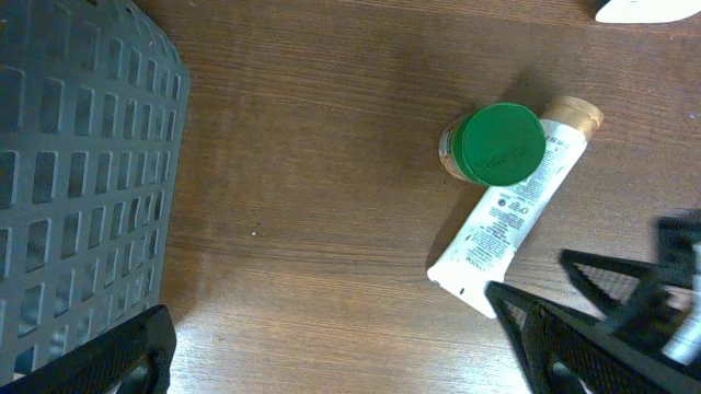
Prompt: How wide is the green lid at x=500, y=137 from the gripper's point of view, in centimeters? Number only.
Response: 6.9

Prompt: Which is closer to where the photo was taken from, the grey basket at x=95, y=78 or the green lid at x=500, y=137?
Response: grey basket

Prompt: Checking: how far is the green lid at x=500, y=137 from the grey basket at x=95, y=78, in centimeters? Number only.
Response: 27.7

